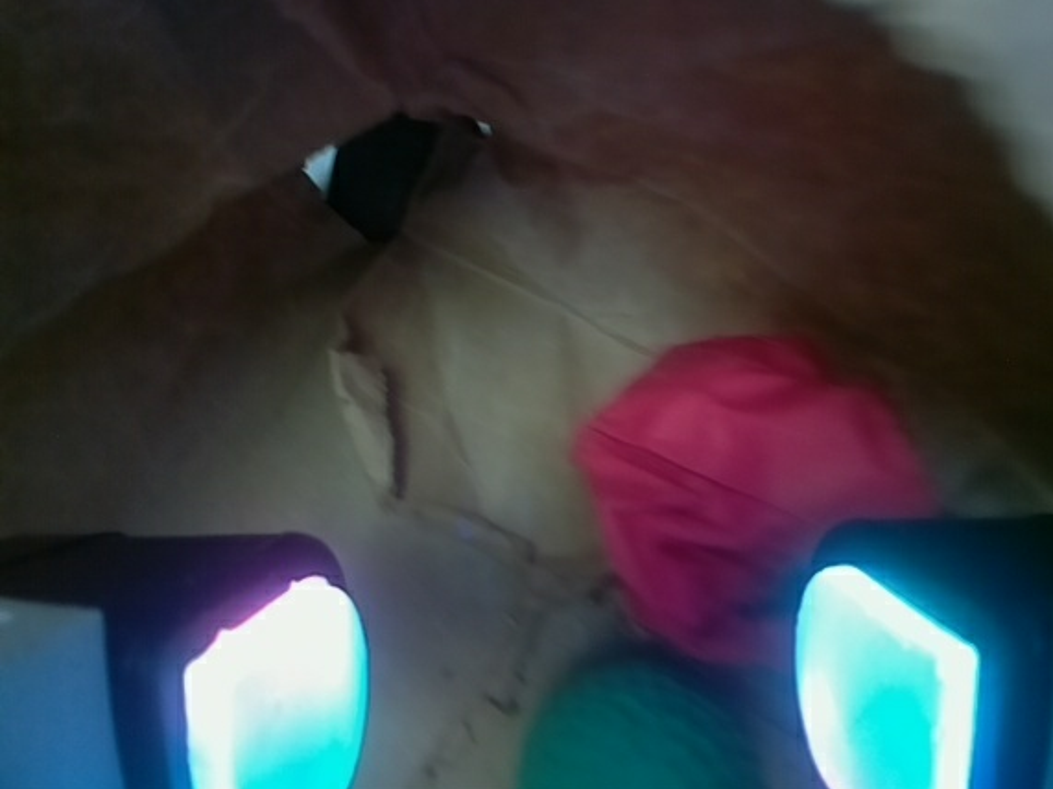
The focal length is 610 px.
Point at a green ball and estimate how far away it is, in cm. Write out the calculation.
Location: (640, 723)
Edges: (535, 724), (740, 724)
Size in pixels = 740 - 535 = 205 px
Physical size ~ 3.3 cm
Distance = focal length * physical size / size in pixels = 610 * 3.3 / 205 = 9.8 cm
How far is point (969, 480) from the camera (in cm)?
11.7
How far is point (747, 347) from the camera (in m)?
0.10
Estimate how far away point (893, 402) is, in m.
0.12
